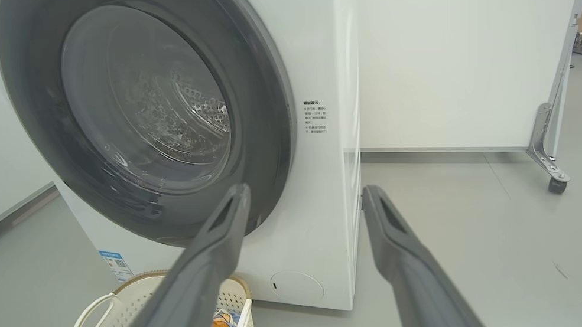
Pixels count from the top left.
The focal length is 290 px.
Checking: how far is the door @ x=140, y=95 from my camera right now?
47cm

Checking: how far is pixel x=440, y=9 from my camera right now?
79cm

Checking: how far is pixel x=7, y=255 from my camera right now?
91cm

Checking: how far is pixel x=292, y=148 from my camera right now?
39cm

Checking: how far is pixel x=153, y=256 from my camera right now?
61cm

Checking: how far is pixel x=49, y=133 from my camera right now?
47cm

